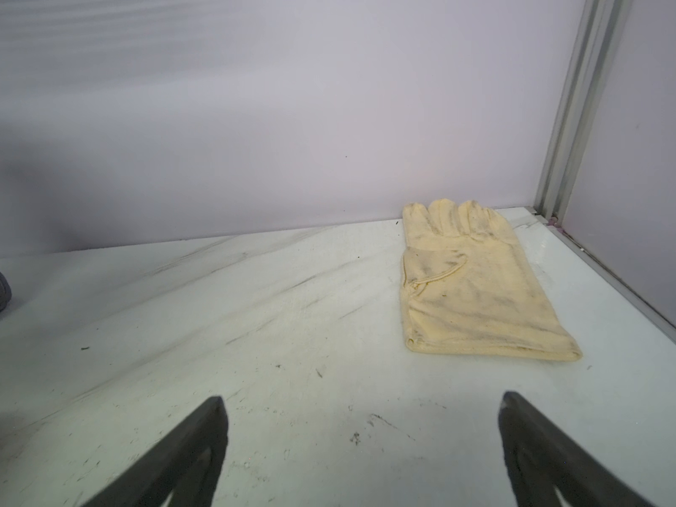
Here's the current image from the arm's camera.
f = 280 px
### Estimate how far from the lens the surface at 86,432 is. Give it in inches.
8.7 in

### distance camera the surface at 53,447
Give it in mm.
216 mm

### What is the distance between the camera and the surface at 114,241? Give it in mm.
482 mm

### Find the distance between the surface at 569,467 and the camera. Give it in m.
0.062 m

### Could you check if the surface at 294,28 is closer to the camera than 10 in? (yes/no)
No

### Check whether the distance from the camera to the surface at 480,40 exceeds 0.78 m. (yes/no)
No

